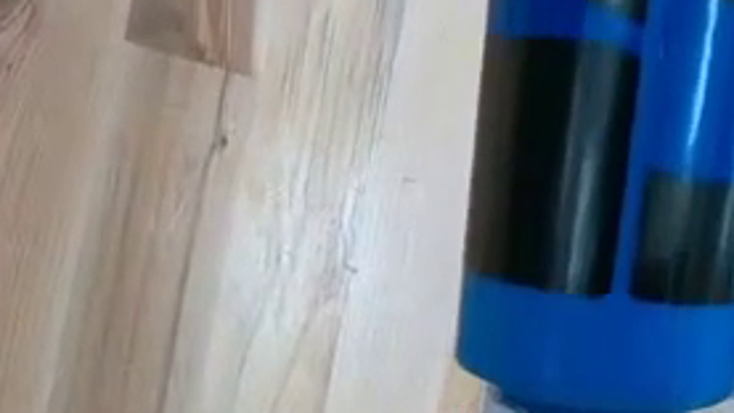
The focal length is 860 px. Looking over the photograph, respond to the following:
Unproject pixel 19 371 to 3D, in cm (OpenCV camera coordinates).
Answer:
(-10.6, 5.2, 28.0)

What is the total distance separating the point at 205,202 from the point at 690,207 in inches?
9.14

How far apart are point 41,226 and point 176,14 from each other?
8.0 centimetres

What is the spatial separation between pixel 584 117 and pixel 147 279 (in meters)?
0.230

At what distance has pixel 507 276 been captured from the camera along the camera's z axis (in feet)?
0.292

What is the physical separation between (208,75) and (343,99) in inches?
1.80

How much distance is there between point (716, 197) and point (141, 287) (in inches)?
9.28

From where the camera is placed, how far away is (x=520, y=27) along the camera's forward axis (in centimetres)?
8.7

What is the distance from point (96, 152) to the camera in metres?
0.290

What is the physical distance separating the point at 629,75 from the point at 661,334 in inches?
1.02

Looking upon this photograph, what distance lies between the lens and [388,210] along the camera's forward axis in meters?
0.317

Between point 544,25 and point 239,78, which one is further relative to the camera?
point 239,78

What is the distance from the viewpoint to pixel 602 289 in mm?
84

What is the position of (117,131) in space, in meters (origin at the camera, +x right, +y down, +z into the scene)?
(-0.077, -0.023, 0.292)

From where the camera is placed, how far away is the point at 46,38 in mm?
288

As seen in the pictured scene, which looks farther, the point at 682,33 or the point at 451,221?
the point at 451,221

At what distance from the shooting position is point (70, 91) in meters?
0.289

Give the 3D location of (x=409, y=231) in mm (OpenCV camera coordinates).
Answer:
(16, 10, 320)

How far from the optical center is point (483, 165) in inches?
3.64

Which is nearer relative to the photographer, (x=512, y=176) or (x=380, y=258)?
(x=512, y=176)

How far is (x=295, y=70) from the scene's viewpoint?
1.018 feet
